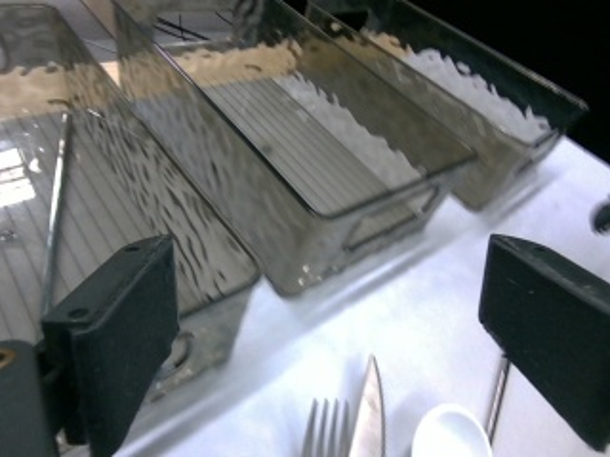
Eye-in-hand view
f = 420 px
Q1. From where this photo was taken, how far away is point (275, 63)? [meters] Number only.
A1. 0.42

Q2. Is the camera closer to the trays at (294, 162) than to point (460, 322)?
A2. No

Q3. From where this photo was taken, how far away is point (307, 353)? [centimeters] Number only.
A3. 24

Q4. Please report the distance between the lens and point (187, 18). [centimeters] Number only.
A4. 36

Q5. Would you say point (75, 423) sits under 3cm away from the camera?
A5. No

